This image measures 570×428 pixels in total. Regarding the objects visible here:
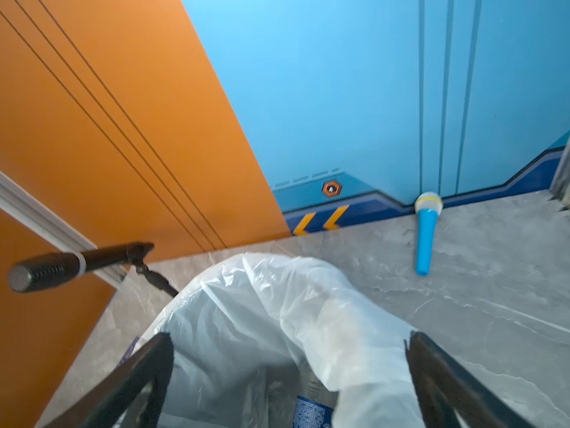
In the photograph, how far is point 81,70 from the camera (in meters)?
0.418

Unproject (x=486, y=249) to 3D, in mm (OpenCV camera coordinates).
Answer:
(375, 62, 440)

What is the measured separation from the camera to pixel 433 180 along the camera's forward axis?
508mm

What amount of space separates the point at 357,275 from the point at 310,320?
320 millimetres

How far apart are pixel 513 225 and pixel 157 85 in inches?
27.72

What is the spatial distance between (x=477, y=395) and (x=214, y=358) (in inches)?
11.60

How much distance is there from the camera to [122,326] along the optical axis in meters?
0.646

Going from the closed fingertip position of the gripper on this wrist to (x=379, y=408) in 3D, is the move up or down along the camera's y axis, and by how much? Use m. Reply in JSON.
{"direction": "down", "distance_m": 0.059}

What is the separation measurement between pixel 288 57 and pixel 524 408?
0.554m

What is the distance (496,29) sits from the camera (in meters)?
0.334

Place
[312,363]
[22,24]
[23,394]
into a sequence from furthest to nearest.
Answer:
[23,394] > [22,24] > [312,363]

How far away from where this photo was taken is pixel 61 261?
336 mm

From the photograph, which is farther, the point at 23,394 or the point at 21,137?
the point at 23,394

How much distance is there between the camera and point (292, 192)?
55.8 centimetres

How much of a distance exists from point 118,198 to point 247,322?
515 mm

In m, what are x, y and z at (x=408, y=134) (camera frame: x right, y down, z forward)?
(0.234, -0.142, 0.448)

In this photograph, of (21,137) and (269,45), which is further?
(21,137)

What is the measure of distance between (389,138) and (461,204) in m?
0.239

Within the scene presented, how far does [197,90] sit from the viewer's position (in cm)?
42.4

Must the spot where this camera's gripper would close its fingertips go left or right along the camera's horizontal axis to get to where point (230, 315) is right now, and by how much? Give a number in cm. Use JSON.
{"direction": "left", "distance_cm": 6.4}

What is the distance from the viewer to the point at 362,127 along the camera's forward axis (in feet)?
1.465

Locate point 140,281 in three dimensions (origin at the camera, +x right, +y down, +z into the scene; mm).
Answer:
(-440, 191, 747)

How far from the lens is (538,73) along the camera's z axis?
366 millimetres

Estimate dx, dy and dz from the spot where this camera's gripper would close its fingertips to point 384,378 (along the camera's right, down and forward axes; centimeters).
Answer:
(6.2, 4.8, 5.6)

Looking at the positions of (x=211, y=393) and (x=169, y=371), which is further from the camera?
(x=211, y=393)

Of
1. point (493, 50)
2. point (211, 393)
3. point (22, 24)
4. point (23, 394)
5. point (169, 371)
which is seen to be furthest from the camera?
point (23, 394)

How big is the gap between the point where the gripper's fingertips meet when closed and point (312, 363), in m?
0.119
